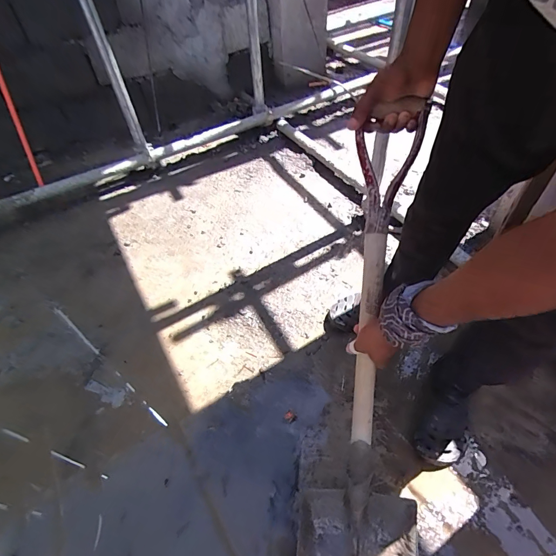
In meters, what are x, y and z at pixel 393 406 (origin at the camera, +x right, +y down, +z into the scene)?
(0.313, 0.351, 0.920)

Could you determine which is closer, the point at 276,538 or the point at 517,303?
the point at 517,303

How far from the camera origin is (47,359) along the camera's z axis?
1074mm

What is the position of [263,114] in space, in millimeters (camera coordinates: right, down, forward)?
(-78, -857, 1978)

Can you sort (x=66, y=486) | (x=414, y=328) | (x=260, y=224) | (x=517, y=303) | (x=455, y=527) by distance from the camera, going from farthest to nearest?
(x=260, y=224)
(x=66, y=486)
(x=455, y=527)
(x=414, y=328)
(x=517, y=303)

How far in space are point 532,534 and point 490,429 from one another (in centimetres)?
22.0

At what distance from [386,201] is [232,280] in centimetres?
77.9

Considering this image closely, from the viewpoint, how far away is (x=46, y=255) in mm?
1433

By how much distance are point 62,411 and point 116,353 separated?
0.718 feet

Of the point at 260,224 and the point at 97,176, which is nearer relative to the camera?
the point at 260,224

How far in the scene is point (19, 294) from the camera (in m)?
1.21

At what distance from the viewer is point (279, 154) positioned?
1.88m

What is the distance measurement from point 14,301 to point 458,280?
4.438ft

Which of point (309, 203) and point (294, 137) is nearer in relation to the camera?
point (309, 203)

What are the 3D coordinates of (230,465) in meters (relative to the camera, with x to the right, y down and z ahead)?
(-0.119, 0.468, 0.823)

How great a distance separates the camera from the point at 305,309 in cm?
116.2

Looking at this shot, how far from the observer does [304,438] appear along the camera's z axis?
0.87 metres

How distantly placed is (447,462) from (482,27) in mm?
819

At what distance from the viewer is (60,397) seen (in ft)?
3.20

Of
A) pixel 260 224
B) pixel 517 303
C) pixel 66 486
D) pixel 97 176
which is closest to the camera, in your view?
pixel 517 303

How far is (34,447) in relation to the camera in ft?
2.89

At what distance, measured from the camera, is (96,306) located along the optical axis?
4.020 feet

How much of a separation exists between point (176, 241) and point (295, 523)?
43.55 inches
